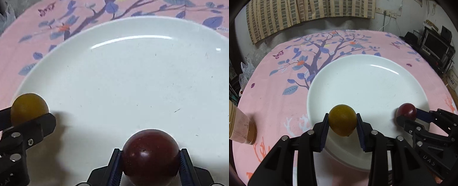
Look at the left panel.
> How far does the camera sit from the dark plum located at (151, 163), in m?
Maybe 0.10m.
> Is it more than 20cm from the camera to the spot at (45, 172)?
no
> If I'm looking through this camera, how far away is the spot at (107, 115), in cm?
Somewhere near 18cm.
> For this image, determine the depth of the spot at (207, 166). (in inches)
5in or so.
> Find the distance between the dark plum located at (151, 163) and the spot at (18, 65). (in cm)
I'd say 31cm.
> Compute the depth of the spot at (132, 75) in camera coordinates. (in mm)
The spot at (132, 75) sits about 201mm away.
